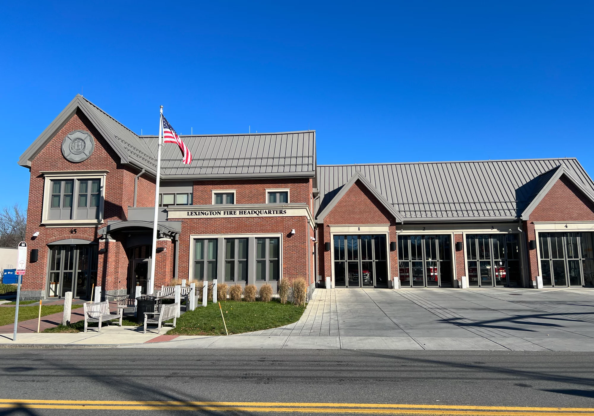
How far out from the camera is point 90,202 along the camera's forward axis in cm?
2225

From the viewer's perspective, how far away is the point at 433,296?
2272 centimetres

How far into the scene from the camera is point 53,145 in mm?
22938

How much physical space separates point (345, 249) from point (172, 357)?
2176cm

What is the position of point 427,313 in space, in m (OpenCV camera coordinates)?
(5.37, 4.36, 16.11)

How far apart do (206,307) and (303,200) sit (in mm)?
11038

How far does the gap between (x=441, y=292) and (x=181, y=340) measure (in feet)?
64.1

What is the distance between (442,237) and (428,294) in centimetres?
732

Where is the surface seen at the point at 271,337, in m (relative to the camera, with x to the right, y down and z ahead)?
(-0.75, 3.84, 11.63)

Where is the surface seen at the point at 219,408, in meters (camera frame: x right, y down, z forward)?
(-1.15, 2.96, 5.79)

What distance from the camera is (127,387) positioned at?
682 cm

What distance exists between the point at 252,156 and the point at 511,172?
2241 centimetres

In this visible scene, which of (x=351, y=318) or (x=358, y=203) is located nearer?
(x=351, y=318)

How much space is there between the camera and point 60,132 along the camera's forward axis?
23031mm

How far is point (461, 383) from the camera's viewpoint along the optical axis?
700 centimetres

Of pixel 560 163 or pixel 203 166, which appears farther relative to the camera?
pixel 560 163

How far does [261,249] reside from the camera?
2180 centimetres

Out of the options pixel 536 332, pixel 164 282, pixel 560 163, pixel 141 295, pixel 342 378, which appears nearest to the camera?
pixel 342 378

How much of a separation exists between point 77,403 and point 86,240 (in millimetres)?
17646

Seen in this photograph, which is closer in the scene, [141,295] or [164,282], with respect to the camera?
[141,295]

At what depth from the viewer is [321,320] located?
48.7ft

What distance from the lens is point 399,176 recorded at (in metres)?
34.6

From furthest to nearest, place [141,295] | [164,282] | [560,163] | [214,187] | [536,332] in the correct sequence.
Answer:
[560,163] > [214,187] > [164,282] > [141,295] > [536,332]
